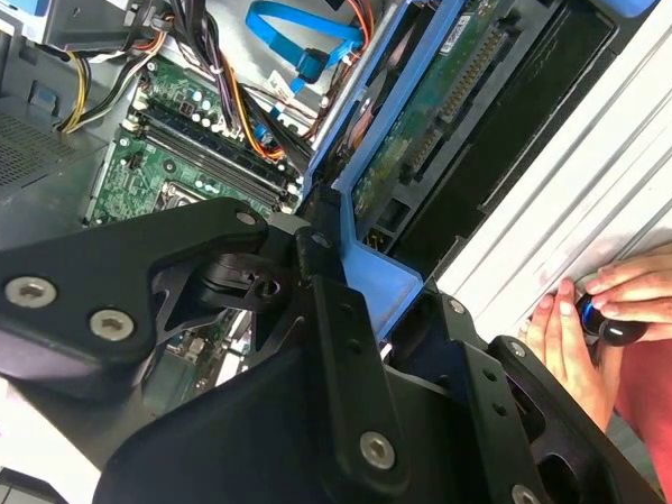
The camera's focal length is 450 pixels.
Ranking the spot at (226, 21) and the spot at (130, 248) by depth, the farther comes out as the spot at (226, 21).
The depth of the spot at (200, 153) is 15.4 in.
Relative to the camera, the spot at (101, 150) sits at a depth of 15.8 in.
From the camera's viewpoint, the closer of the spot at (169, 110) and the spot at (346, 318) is the spot at (346, 318).
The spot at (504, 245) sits 17.8 in from the camera.
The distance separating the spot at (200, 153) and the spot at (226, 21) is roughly 4.3 in.
